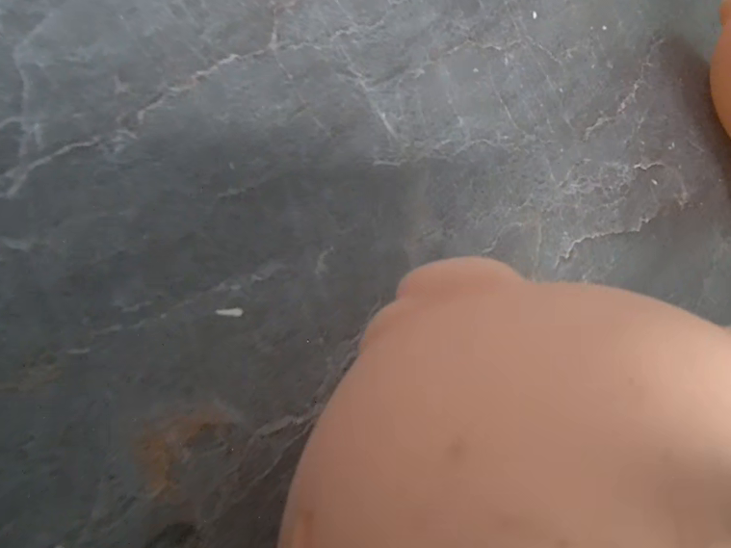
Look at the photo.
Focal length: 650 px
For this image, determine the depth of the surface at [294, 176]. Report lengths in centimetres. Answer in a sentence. The camera sees the surface at [294, 176] at a depth of 16 cm.
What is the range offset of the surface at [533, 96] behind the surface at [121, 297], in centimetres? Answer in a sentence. From the camera, the surface at [533, 96] is more distant than the surface at [121, 297] by 8 cm.
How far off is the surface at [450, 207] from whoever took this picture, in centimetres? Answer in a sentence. The surface at [450, 207] lies at roughly 19 cm from the camera.
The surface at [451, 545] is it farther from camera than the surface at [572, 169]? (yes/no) no
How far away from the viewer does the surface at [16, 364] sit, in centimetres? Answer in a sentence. In this image, the depth of the surface at [16, 364] is roughly 13 cm.
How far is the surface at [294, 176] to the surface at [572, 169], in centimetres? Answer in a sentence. The distance of the surface at [294, 176] from the surface at [572, 169] is about 11 cm.
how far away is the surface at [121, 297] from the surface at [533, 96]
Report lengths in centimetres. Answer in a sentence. In the real scene, the surface at [533, 96] and the surface at [121, 297] are separated by 14 cm, point to point.
